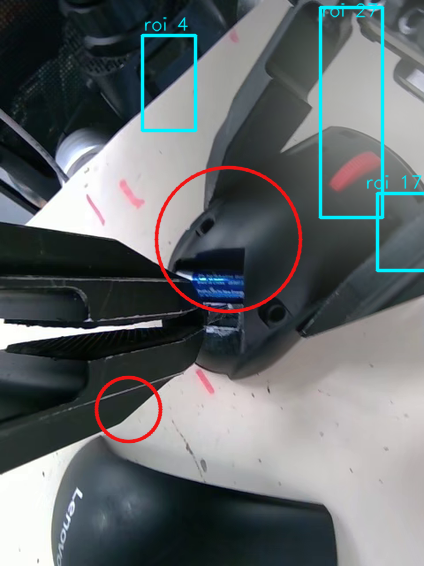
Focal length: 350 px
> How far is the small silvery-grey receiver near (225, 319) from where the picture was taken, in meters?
approximately 0.121 metres
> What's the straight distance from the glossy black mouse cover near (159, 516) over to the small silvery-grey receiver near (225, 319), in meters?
approximately 0.068 metres
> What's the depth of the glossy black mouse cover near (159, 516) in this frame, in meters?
approximately 0.111 metres
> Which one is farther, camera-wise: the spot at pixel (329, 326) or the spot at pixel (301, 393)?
the spot at pixel (301, 393)
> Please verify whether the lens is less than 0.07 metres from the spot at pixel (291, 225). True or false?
false
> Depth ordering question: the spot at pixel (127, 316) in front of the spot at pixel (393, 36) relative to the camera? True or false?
true
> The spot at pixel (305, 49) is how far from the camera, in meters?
approximately 0.104 metres
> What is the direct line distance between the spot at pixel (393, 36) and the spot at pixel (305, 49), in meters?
approximately 0.025 metres
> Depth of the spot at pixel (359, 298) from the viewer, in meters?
approximately 0.087 metres
